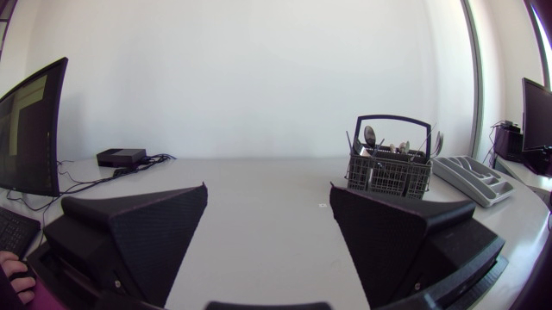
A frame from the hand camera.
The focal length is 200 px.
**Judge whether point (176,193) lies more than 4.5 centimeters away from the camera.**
yes

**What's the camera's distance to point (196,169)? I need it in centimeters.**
Point (196,169) sits about 68.5 centimeters away.

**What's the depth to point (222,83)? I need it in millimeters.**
748 millimeters, roughly.

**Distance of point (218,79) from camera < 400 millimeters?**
no

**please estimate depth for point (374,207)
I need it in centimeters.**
It's roughly 6.5 centimeters from the lens.

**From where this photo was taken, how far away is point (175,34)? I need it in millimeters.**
Approximately 691 millimeters.

